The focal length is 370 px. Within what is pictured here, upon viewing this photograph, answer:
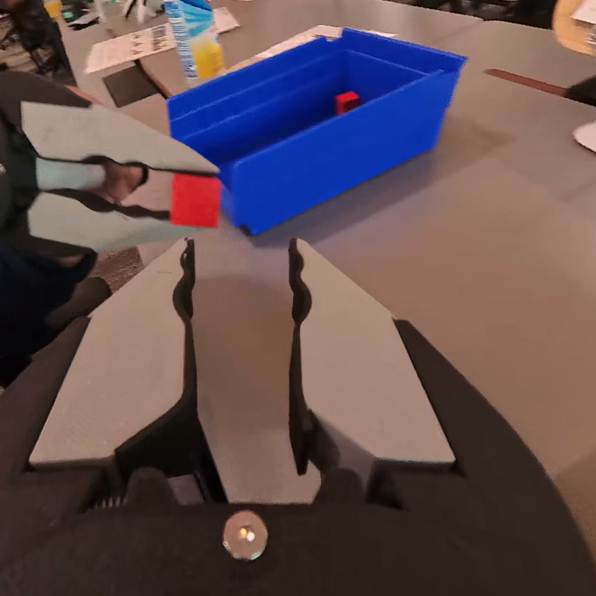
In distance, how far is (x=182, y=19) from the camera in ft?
2.046

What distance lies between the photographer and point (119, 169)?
208 mm

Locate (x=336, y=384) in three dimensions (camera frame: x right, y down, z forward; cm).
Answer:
(0.7, 1.7, 7.9)

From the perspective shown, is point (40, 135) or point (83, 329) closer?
point (83, 329)

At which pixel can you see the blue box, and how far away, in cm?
(329, 164), 40.5 cm

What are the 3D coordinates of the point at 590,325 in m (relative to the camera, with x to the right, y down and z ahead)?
(0.215, 0.018, 0.321)

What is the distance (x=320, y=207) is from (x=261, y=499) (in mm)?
309

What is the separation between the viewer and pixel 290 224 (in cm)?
43.0

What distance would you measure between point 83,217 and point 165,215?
1.80 inches

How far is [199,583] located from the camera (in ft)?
0.151

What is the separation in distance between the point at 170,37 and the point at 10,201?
3.666 feet

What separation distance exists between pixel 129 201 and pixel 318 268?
1.460ft

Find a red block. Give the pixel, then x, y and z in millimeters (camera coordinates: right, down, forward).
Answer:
(196, 201), at (-44, -42, 153)

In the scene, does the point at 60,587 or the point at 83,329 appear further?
the point at 83,329

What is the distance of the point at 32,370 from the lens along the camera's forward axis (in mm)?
72

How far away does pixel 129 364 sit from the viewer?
0.251ft

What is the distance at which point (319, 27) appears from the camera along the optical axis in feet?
2.802

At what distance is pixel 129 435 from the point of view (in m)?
0.064
